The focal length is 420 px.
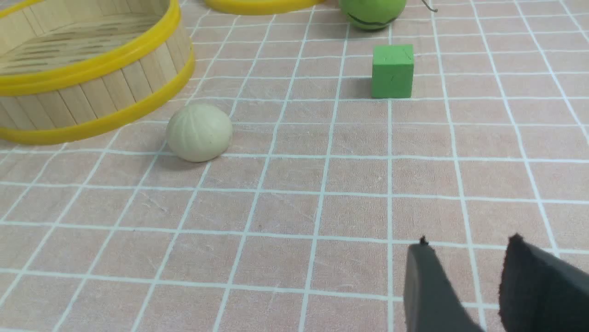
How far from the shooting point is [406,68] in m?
0.356

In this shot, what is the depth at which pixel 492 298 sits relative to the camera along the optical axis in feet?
0.771

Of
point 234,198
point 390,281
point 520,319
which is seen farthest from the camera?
point 234,198

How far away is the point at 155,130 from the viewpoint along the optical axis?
388 mm

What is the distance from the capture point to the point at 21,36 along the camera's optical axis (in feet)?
1.566

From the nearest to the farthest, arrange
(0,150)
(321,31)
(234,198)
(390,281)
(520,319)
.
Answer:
(520,319) < (390,281) < (234,198) < (0,150) < (321,31)

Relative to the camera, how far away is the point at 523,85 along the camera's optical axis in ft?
1.211

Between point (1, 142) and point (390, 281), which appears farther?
point (1, 142)

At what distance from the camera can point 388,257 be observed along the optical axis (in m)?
0.263

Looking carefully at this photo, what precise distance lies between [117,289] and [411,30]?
15.17 inches

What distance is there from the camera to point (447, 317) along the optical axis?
0.274 feet

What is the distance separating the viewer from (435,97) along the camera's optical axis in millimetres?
372

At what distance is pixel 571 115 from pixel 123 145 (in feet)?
1.242

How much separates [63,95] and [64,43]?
15.0 centimetres

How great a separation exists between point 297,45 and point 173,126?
197mm

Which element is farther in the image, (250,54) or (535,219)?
(250,54)

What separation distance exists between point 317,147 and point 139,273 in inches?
6.46

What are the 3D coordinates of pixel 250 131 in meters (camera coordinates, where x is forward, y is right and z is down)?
(0.371, -0.039, -0.035)

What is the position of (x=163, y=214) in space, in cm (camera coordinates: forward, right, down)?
(31.3, -9.8, 3.2)

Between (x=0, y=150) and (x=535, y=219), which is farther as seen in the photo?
(x=0, y=150)

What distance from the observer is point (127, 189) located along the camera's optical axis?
1.106 feet

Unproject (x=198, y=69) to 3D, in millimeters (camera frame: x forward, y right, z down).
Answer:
(458, -106, -111)

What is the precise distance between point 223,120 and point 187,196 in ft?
0.223
